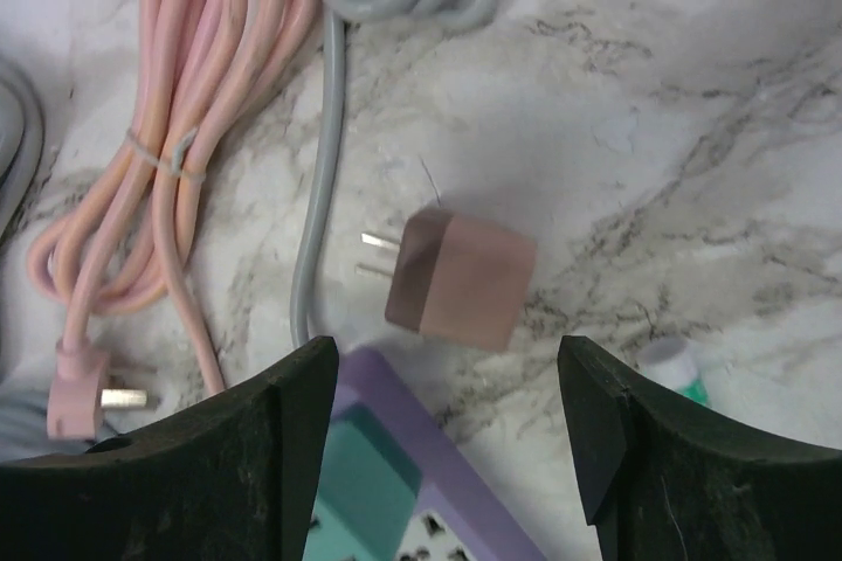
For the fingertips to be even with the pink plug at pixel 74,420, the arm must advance 0.8 centimetres.
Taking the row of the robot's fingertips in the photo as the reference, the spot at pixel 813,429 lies below it.
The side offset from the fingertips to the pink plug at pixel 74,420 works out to 15.5 centimetres left.
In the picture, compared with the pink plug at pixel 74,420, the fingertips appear higher.
